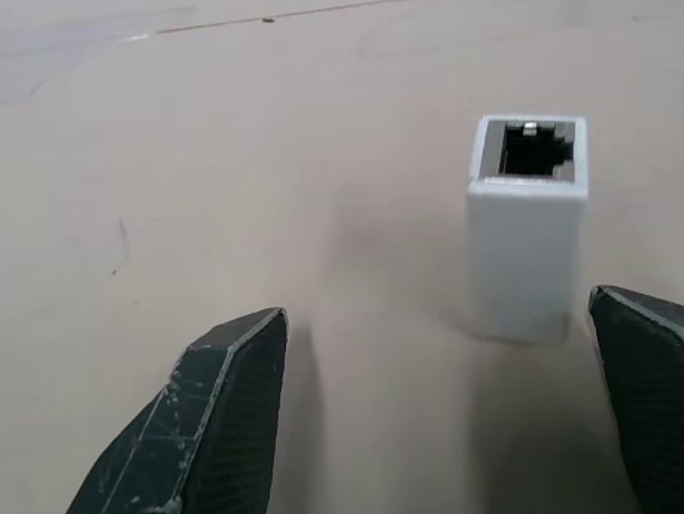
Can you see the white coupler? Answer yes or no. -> Yes.
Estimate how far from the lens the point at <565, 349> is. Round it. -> 10 cm.
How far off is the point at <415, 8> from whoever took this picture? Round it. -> 20 cm.
